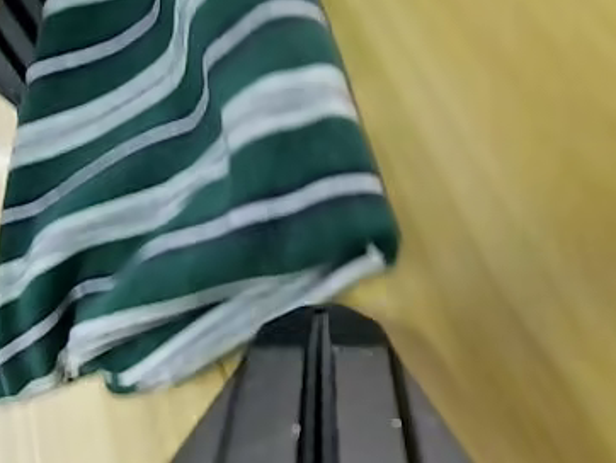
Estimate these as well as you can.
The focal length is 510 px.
the surface at (349,109)–the surface at (594,249) distance: 5.8cm.
the surface at (387,368) or the surface at (65,43) in front: The surface at (387,368).
the surface at (594,249) z distance from camera: 7.7cm.
the surface at (349,109) depth estimate: 11.4cm.
